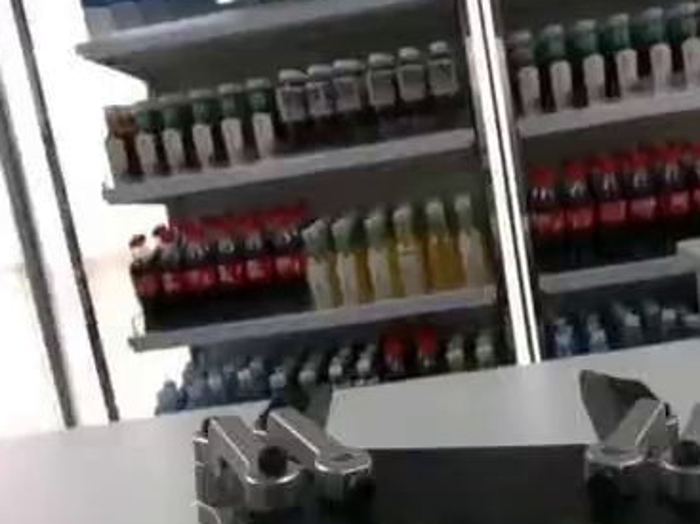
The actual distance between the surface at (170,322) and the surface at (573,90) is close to 111 cm.
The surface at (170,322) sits 161 cm from the camera.
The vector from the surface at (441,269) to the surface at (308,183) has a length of 55 cm.
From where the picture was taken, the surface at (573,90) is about 138 cm away.
